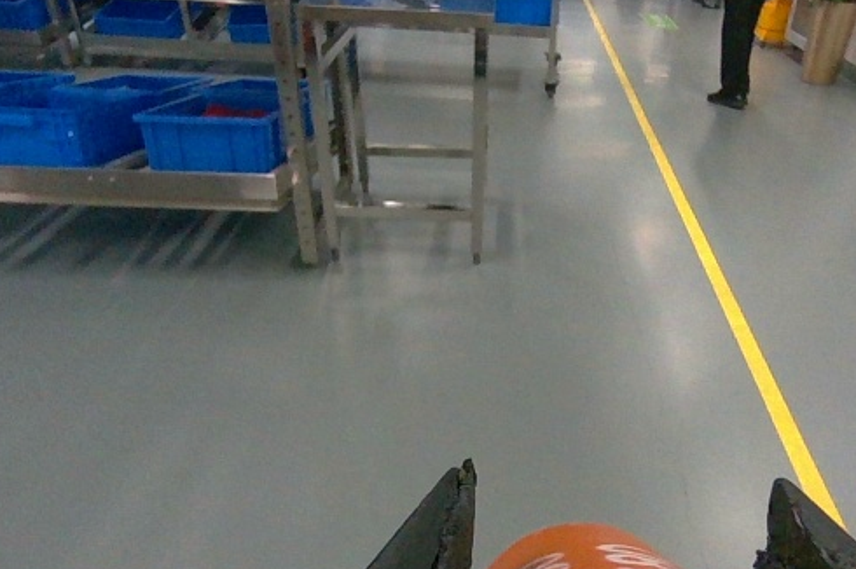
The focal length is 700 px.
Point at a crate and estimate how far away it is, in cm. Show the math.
Position in the image: (194, 142)
Edges: (146, 138), (279, 123)
Size in pixels = sqrt((279 - 146)**2 + (138 - 123)**2) = 134 px
Real size ~ 35.4 cm
Depth = focal length * real size / size in pixels = 700 * 35.4 / 134 = 184.9 cm
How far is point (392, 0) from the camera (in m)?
2.013
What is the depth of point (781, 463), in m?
1.624
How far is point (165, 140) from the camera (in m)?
1.914
